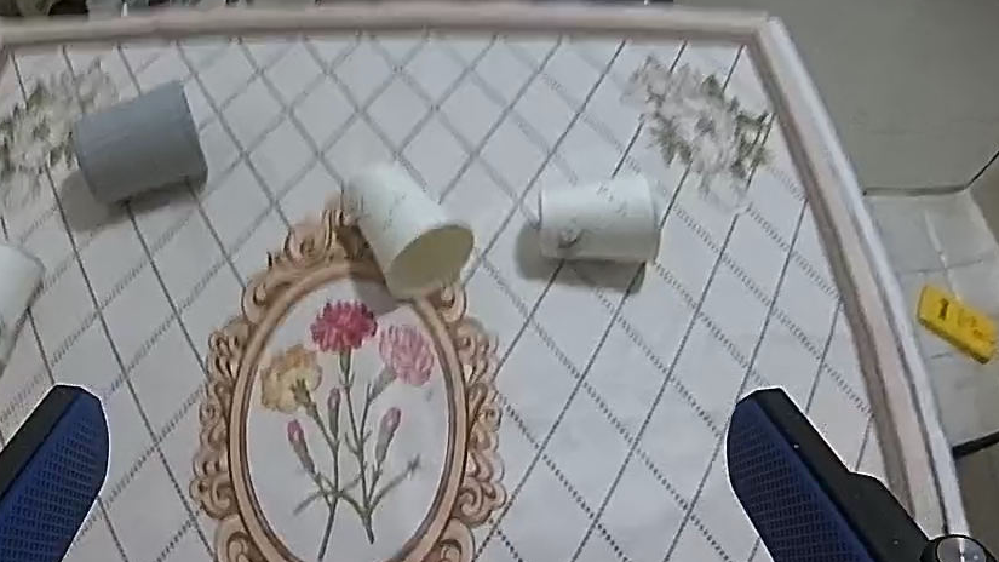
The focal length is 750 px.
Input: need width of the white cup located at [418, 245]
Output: 58 mm
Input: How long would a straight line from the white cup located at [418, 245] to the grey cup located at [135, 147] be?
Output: 242 mm
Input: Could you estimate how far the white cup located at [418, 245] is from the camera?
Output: 520 mm
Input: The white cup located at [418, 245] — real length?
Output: 104 mm
